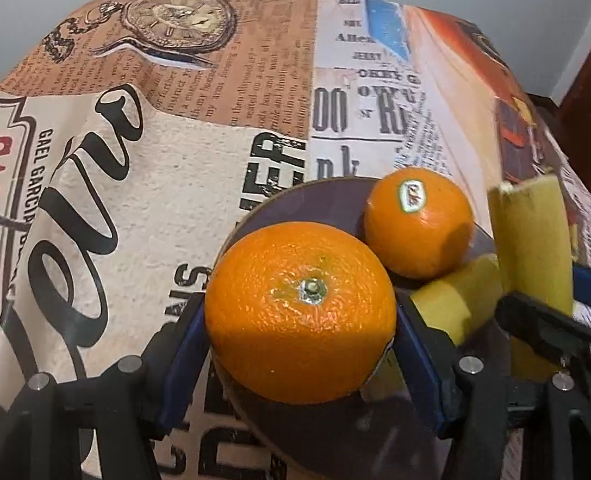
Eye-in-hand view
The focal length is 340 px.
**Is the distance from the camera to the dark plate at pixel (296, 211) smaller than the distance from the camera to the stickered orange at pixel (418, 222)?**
No.

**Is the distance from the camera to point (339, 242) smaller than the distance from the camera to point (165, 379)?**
No.

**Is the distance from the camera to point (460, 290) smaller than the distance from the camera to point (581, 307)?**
Yes.

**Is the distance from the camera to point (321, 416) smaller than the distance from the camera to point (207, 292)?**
No.

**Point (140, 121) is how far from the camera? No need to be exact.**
22 cm.

